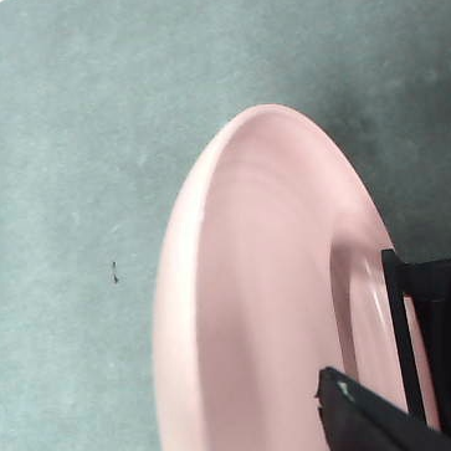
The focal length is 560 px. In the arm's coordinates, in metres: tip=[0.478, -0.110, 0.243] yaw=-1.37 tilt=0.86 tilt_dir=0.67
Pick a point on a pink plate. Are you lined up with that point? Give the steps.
Pink plate: pixel (270, 288)
Where the gripper would land if lowered straight down: (215, 407)
Error right in the image ≈ 0.003 m
Error up in the image ≈ 0.049 m
Image right, in the arm's axes = (cos(yaw), sin(yaw)) = (cos(-1.37), sin(-1.37)) = (0.199, -0.980)
Image up, in the arm's axes = (-sin(yaw), cos(yaw)) = (0.980, 0.199)
Move = error right × image right + error up × image up = 0.003 × (0.199, -0.980) + 0.049 × (0.980, 0.199) = (0.049, 0.007) m
Goal = tip + move = (0.478, -0.110) + (0.049, 0.007) = (0.527, -0.103) m
Length of the move = √(0.049² + 0.007²) = 0.049 m
Lined up (within 0.02 m)? 0.049 ≥ 0.02, so no
